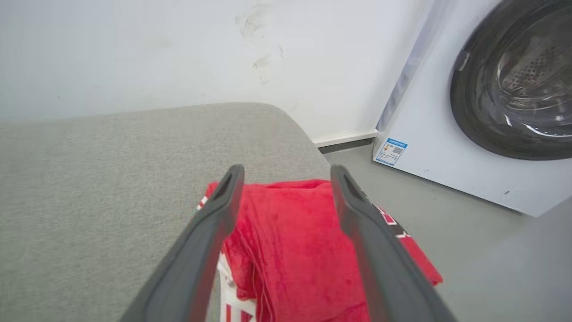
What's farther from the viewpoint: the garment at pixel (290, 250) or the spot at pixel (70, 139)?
It would be the spot at pixel (70, 139).
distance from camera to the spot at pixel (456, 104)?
Around 611 millimeters.
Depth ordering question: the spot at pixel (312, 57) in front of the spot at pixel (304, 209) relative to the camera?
No.
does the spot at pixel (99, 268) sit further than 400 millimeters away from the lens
No.
